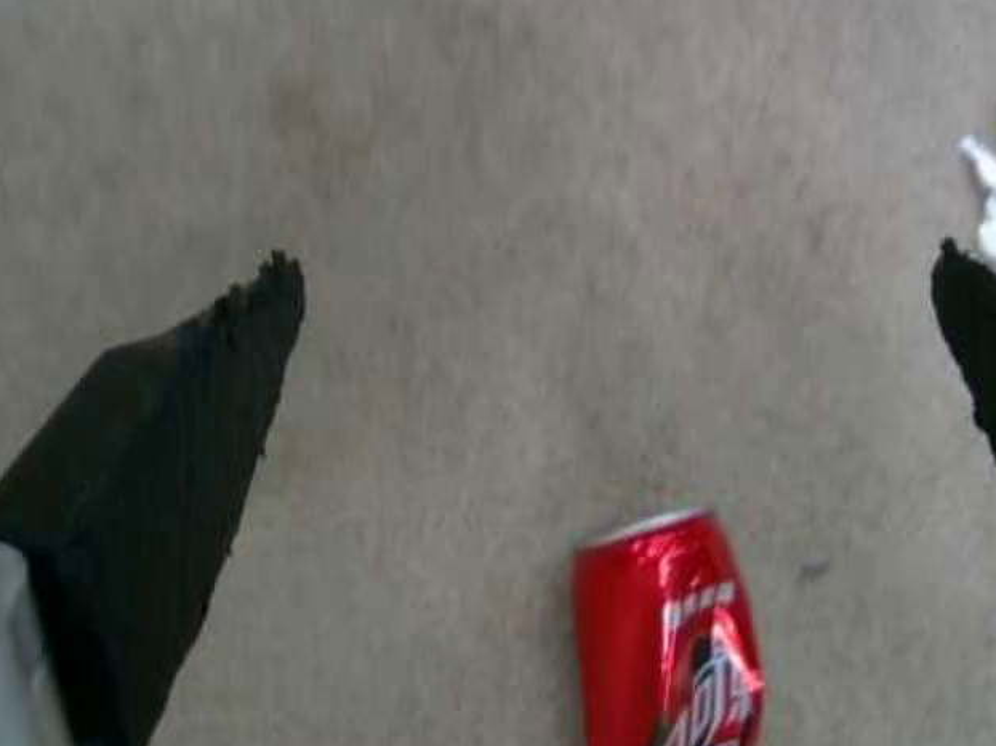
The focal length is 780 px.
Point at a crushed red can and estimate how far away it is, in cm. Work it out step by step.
Pixel: (670, 658)
Edges: (581, 667), (758, 651)
Apparent size = √((758 − 581)² + (667 − 651)²) = 178 px
Actual size ≈ 6.0 cm
Distance = focal length × actual size / apparent size = 780 × 6.0 / 178 = 26.3 cm
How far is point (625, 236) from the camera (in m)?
0.328
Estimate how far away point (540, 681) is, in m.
0.281
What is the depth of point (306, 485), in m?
0.263
